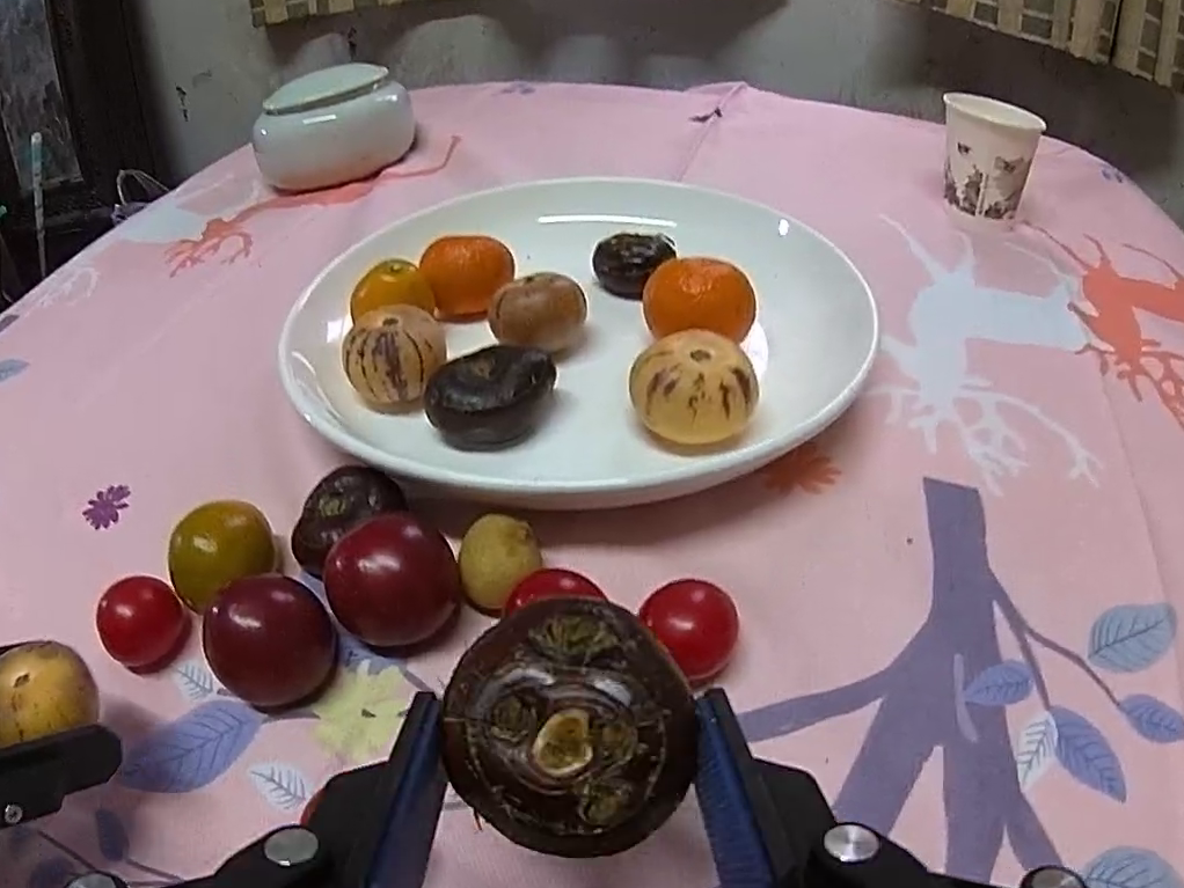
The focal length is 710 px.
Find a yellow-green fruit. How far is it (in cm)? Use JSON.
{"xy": [497, 550], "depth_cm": 21.1}
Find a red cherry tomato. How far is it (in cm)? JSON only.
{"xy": [689, 617], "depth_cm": 19.0}
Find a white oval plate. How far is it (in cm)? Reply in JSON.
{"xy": [812, 346], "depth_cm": 28.6}
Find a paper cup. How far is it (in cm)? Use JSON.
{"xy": [992, 142], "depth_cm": 34.3}
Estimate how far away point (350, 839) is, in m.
0.078
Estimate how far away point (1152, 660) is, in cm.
18.0
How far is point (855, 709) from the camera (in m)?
0.190
